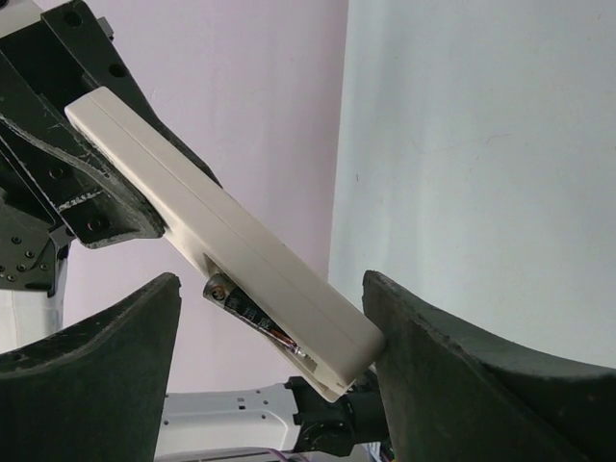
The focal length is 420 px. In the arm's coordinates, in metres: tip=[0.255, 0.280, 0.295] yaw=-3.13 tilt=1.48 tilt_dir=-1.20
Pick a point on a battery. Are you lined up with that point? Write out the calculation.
Battery: at (225, 294)
Where the gripper would land, going straight down: (271, 280)
Offset right in the picture ≈ 0.010 m, after correcting for the viewing angle (in raw pixels, the point is left of the landing spot)
Offset up in the picture ≈ -0.008 m
Picture right, in the arm's axes = (cos(yaw), sin(yaw)) = (cos(-3.13), sin(-3.13)) = (-1.000, -0.012)
Picture up, in the arm's axes = (-sin(yaw), cos(yaw)) = (0.012, -1.000)
Move = offset right × picture right + offset up × picture up = 0.010 × (-1.000, -0.012) + (-0.008) × (0.012, -1.000) = (-0.010, 0.008) m
Target = tip + move = (0.255, 0.280) + (-0.010, 0.008) = (0.245, 0.288) m
Distance to move = √((-0.010)² + 0.008²) = 0.013 m
Lined up (within 0.02 m)? 0.013 < 0.02, so yes
